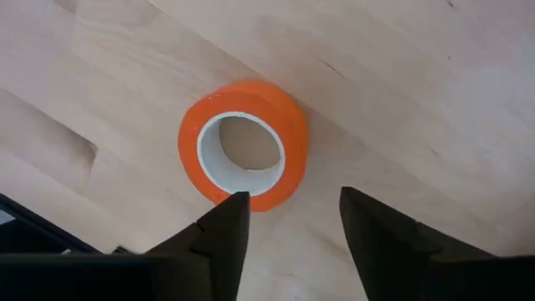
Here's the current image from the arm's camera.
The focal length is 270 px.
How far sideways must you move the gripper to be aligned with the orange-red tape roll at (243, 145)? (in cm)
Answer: 2.4 left
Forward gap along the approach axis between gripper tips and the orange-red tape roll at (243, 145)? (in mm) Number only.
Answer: 44
